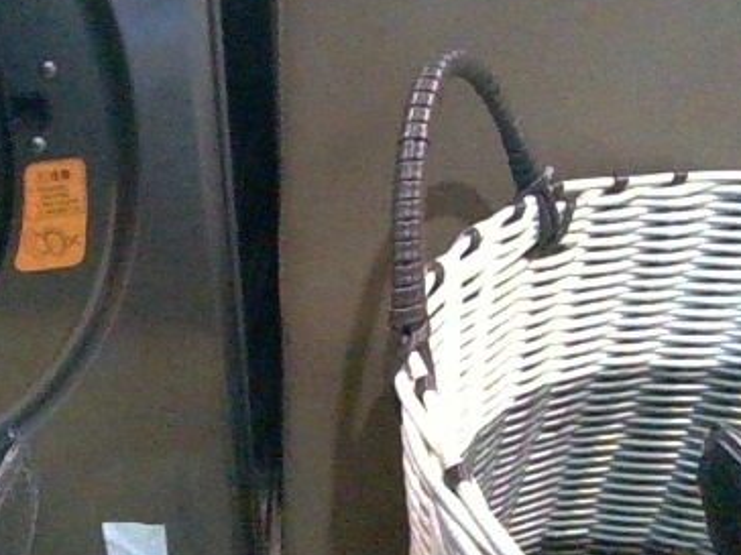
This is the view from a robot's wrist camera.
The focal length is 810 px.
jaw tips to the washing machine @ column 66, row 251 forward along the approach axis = 0.30m
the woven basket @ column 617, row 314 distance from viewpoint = 0.43m
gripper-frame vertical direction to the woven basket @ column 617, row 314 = down
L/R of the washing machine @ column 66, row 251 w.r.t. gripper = left
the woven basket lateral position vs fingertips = right by 0.17m
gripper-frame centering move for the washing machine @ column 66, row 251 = left by 0.12m, then down by 0.13m
